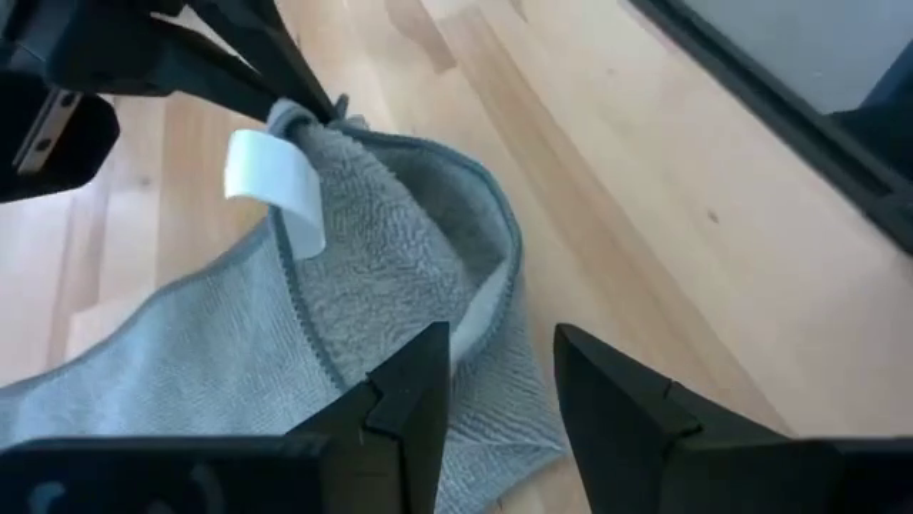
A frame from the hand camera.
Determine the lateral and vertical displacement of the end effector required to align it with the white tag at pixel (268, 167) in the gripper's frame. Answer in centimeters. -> Left 5.9 cm, then up 3.8 cm.
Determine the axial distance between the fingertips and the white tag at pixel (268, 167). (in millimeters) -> 22 mm.
